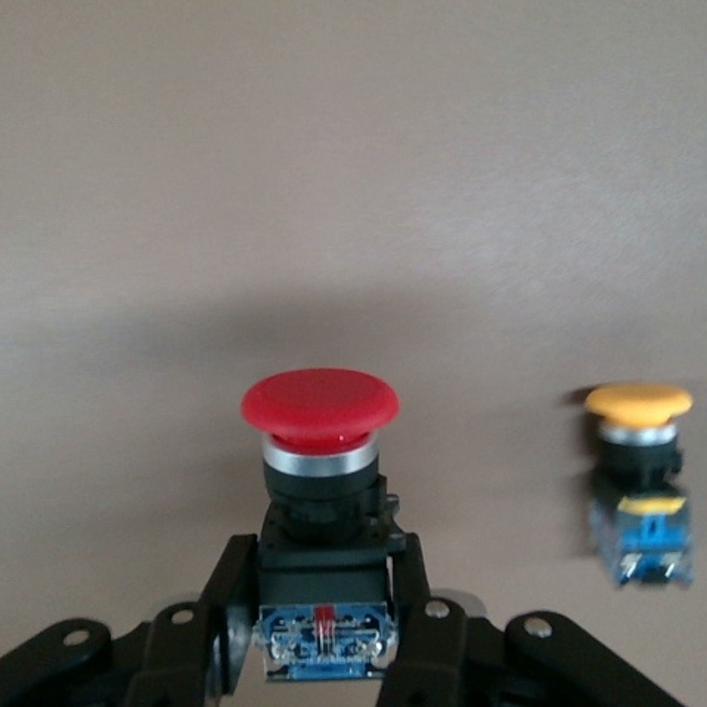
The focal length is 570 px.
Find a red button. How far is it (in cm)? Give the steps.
Pixel: (319, 412)
Endpoints: (242, 412), (396, 412)
Size in the image = 396 − 242 = 154 px
Actual size ≈ 3.9 cm
Distance from the camera = focal length × actual size ÷ size in the image = 570 × 3.9 ÷ 154 = 14.4 cm
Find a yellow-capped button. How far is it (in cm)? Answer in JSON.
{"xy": [638, 406], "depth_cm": 22.4}
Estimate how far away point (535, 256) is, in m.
0.245
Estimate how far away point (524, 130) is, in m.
0.238
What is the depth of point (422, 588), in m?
0.128
